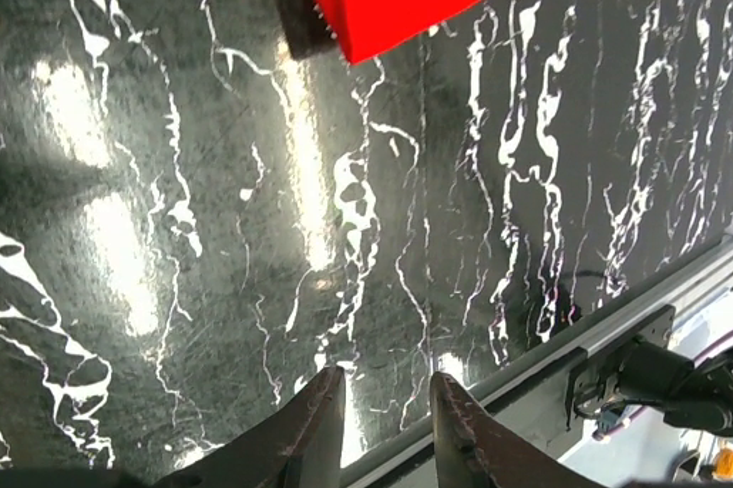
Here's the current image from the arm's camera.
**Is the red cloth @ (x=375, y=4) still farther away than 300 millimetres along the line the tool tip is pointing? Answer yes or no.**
No

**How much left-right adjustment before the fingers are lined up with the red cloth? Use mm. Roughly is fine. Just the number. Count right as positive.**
-8

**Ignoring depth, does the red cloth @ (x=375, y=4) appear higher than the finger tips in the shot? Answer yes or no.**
Yes

